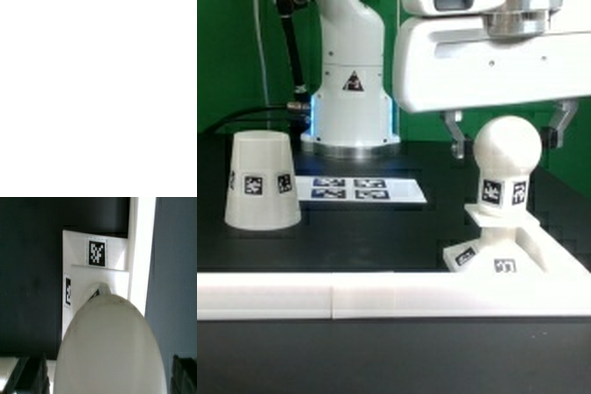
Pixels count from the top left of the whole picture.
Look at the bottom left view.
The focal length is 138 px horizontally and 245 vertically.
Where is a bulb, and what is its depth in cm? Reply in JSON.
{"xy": [105, 346], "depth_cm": 6.4}
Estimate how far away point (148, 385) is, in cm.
6.4
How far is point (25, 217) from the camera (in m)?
0.17
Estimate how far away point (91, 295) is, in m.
0.12
